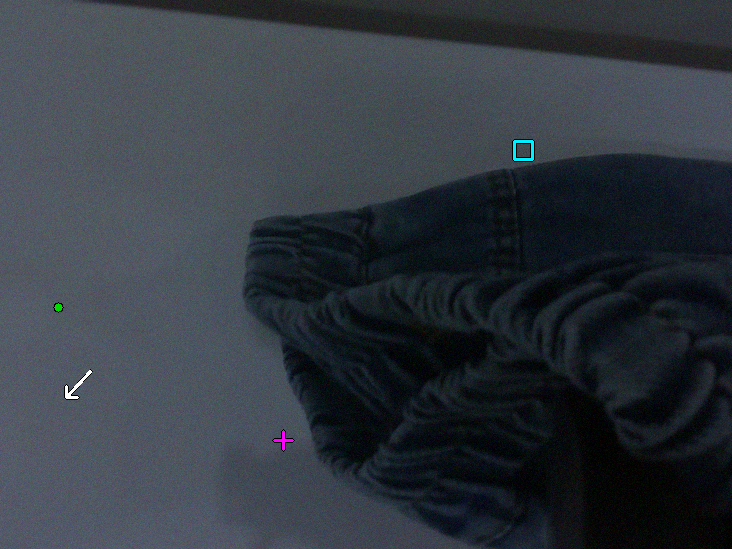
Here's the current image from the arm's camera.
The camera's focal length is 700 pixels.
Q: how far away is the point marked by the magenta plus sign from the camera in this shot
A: 10.0 inches.
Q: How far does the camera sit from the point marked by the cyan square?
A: 10.9 inches.
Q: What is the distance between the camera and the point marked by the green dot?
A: 10.2 inches.
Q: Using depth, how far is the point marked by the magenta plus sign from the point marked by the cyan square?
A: 5.7 inches.
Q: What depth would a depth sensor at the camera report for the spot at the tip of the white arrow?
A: 10.1 inches.
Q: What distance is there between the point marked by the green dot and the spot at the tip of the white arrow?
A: 1.3 inches.
